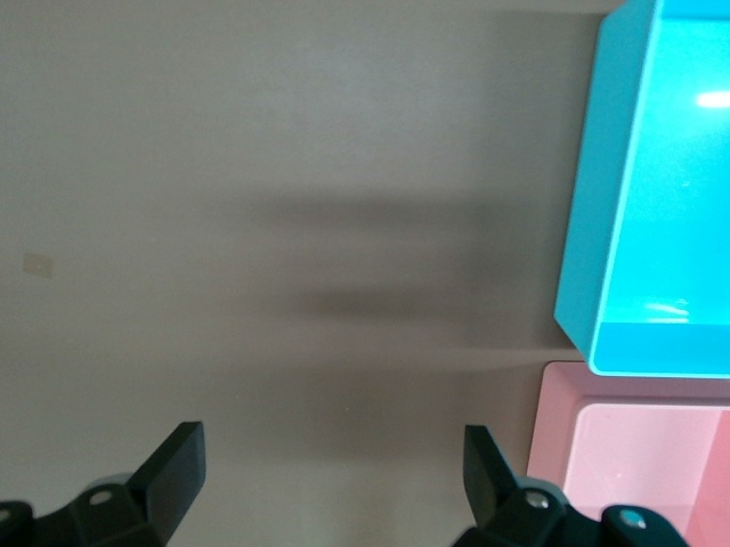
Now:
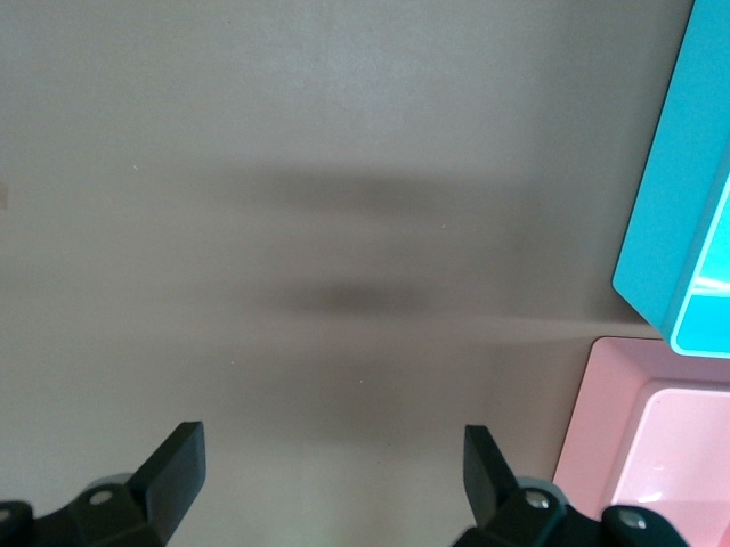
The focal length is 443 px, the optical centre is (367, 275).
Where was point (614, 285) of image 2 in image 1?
[555, 316]
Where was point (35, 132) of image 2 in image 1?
[77, 209]
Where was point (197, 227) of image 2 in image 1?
[205, 279]
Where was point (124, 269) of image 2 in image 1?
[146, 315]
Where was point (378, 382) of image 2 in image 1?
[360, 405]
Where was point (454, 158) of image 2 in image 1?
[412, 216]
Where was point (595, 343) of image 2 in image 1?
[546, 367]
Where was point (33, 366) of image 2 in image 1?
[70, 398]
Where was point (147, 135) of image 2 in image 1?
[164, 207]
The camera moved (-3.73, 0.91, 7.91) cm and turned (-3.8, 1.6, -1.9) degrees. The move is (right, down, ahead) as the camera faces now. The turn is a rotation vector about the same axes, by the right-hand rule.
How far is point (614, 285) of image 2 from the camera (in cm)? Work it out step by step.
Match in image 1: (555, 316)
Lens distortion: small
Corrected for the turn = (555, 316) rotated by (3.8, -1.6, 1.9) degrees = (539, 292)
Disparity in x = 539 − 614 = -75 px
Pixels from centre = 539 − 367 = 172 px
Depth = (focal length × move right − pixels from centre × move ahead) ÷ disparity = (443 × (-3.73) − 172 × 7.91) ÷ (-75) = (-1652.39 − 1360.52) ÷ (-75) = -3012.91 ÷ (-75) = 40.2 cm
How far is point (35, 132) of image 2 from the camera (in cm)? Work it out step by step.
Match in image 1: (77, 209)
Lens distortion: small
Corrected for the turn = (77, 209) rotated by (3.8, -1.6, 1.9) degrees = (58, 167)
Disparity in y = 167 − 132 = 35 px
Pixels from centre = 167 − 275 = -108 px
Depth = (focal length × move down − pixels from centre × move ahead) ÷ disparity = (443 × 0.91 − (-108) × 7.91) ÷ 35 = (403.13 − (-854.28)) ÷ 35 = 1257.41 ÷ 35 = 35.9 cm
